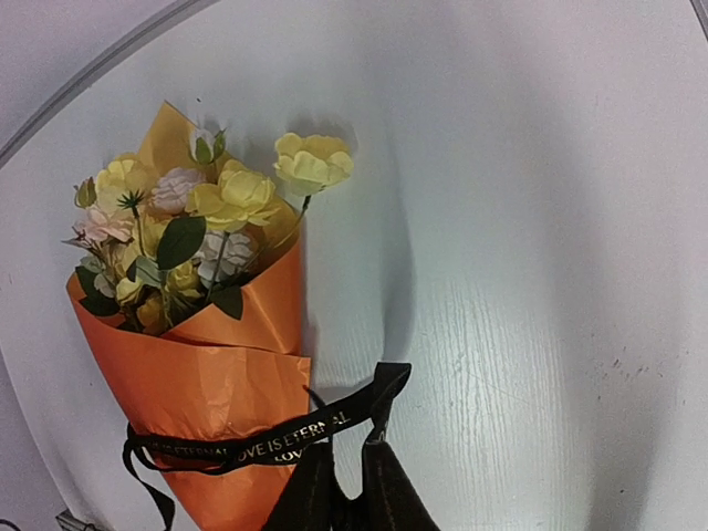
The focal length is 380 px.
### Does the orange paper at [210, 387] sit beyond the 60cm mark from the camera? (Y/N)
N.

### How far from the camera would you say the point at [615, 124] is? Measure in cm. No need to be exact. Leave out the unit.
22

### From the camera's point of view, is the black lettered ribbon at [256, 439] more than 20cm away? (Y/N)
Y.

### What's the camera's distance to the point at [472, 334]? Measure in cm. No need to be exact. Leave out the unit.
28

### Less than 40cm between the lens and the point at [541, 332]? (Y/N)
Y.

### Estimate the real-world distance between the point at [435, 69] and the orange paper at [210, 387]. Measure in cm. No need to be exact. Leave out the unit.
31

